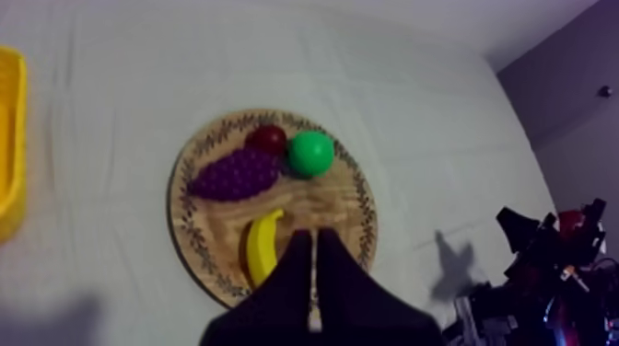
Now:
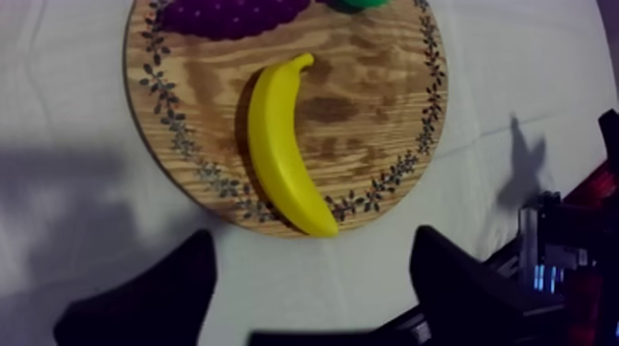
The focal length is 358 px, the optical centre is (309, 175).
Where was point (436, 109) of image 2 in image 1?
[369, 236]
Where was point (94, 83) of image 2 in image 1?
[149, 224]
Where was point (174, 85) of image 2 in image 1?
[200, 229]
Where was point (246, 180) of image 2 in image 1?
[247, 287]
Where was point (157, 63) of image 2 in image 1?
[189, 215]
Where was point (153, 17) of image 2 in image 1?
[185, 187]
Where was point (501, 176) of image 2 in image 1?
[432, 276]
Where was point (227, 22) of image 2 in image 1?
[231, 191]
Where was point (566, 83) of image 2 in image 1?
[489, 195]
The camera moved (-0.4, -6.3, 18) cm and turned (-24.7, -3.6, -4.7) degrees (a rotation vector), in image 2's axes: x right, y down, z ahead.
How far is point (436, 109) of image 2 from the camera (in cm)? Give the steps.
Same point in image 1: (369, 236)
Lens distortion: too large to triangulate
Depth by eye ≈ 36.6 cm
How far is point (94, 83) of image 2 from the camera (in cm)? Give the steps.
Same point in image 1: (149, 224)
Lens distortion: too large to triangulate
Depth by eye ≈ 23.9 cm
